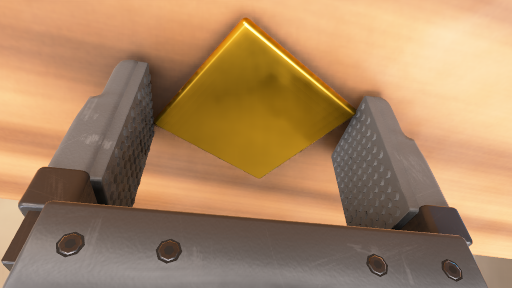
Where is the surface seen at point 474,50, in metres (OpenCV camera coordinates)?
(0.078, -0.033, 0.112)

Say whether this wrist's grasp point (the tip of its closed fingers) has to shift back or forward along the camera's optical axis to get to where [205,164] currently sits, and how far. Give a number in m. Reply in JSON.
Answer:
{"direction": "forward", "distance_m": 0.027}

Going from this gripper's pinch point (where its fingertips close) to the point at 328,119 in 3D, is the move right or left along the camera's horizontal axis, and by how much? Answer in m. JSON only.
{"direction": "right", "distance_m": 0.031}

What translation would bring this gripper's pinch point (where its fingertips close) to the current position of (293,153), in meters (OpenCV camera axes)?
(0.018, 0.016, 0.012)

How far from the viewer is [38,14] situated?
0.332 ft

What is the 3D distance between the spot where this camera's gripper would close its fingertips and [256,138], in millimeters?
10

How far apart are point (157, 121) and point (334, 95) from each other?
7.1cm

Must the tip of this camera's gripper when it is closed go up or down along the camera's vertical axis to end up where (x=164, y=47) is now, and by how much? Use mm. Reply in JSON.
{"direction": "up", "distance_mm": 22}

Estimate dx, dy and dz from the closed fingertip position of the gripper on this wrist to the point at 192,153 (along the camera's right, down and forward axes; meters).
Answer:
(-0.030, 0.016, 0.021)

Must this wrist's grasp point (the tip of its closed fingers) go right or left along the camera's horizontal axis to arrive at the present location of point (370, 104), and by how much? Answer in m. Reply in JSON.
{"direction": "right", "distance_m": 0.045}

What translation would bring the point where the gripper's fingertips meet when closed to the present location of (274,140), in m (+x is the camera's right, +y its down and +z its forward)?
(0.009, 0.010, 0.005)

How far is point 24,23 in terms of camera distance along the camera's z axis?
0.103 metres

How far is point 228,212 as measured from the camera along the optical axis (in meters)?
0.193

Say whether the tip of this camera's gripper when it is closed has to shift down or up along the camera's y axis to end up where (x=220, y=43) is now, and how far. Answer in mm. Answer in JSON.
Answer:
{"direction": "up", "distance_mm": 22}

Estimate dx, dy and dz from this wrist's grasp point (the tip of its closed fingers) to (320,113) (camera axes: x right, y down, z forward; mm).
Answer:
(27, 0, -6)

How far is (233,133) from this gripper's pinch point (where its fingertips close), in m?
0.011

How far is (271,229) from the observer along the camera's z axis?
0.221ft

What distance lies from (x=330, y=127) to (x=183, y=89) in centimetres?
6.1

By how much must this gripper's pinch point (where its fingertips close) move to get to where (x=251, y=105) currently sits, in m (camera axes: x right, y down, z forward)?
(-0.001, -0.003, -0.009)

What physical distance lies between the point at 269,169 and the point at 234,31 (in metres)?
0.072
